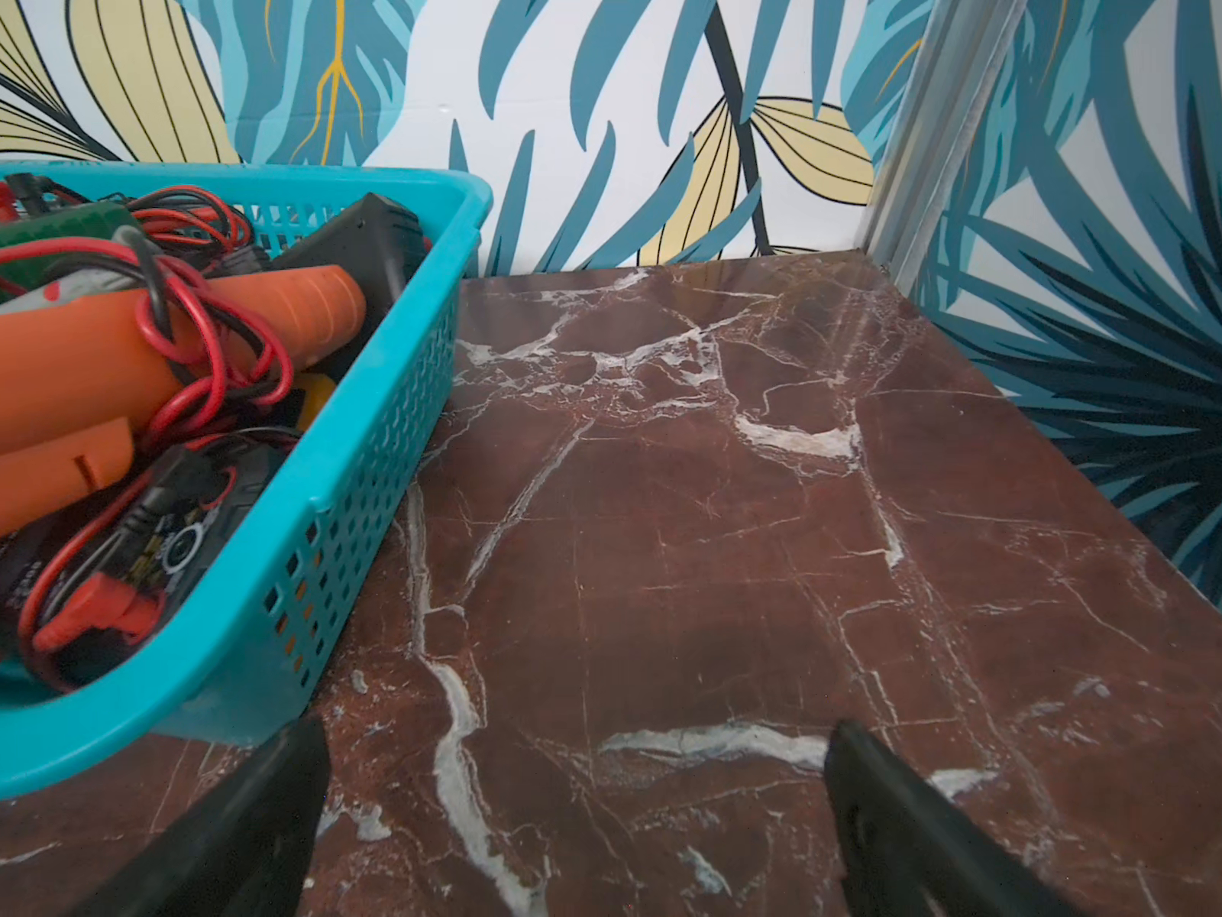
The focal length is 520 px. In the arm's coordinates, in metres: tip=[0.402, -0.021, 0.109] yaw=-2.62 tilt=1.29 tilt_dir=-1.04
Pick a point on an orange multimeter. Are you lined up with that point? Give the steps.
Orange multimeter: pixel (44, 380)
Going straight down, the gripper lands at: (578, 870)
Offset right in the picture ≈ -0.122 m
Offset up in the picture ≈ 0.061 m
Picture right, in the arm's axes = (cos(yaw), sin(yaw)) = (cos(-2.62), sin(-2.62)) = (-0.867, -0.498)
Picture up, in the arm's axes = (-sin(yaw), cos(yaw)) = (0.498, -0.867)
Move = offset right · picture right + offset up · picture up = -0.122 · (-0.867, -0.498) + 0.061 · (0.498, -0.867) = (0.136, 0.008) m
Target = tip + move = (0.402, -0.021) + (0.136, 0.008) = (0.538, -0.013) m
Distance to move = √(0.136² + 0.008²) = 0.136 m
Lined up (within 0.02 m)? 0.136 ≥ 0.02, so no
